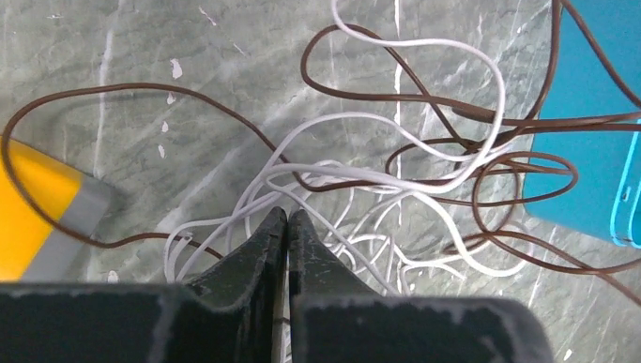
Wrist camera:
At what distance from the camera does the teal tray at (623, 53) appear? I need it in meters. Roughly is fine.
0.21 m
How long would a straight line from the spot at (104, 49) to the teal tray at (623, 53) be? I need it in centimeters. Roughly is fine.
24 cm
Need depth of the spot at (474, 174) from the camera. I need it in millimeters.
232 mm
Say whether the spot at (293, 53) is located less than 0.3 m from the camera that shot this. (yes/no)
yes
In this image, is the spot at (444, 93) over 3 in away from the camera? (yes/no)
yes
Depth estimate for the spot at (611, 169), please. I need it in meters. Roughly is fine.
0.21 m
